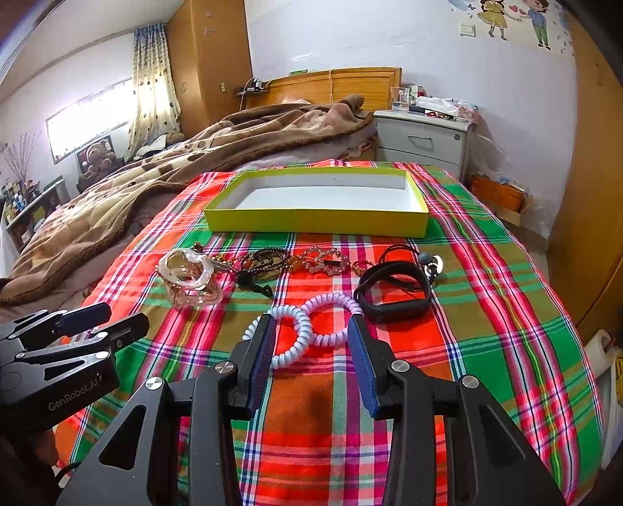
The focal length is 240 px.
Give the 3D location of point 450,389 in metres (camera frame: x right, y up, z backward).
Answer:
(0.050, -0.046, -0.066)

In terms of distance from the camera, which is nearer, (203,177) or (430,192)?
(430,192)

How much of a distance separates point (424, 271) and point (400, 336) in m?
0.076

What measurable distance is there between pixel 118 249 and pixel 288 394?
1.848ft

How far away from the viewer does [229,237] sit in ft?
0.966

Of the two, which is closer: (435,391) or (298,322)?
(435,391)

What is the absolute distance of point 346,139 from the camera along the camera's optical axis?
2.748 ft

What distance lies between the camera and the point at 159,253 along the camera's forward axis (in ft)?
0.931

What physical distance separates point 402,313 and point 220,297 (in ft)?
0.512

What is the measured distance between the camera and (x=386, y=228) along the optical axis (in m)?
0.259

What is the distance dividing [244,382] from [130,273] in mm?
282

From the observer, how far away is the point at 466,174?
886 millimetres

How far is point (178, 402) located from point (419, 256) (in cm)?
22.1

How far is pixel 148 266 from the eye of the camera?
0.256 metres

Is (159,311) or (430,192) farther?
(430,192)

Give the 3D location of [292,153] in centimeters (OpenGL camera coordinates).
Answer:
(-5.6, 34.3, -71.0)

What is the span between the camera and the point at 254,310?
20.0 centimetres

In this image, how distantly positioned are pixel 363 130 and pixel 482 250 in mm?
868

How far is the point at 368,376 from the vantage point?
7.5cm

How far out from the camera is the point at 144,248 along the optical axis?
0.297 meters

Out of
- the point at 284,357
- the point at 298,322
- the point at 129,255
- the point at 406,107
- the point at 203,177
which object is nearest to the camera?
the point at 284,357

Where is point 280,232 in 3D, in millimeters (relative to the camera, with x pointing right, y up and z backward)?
(-35, 35, -291)

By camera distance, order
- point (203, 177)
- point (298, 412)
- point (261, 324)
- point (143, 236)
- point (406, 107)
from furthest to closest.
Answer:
point (406, 107)
point (203, 177)
point (143, 236)
point (298, 412)
point (261, 324)
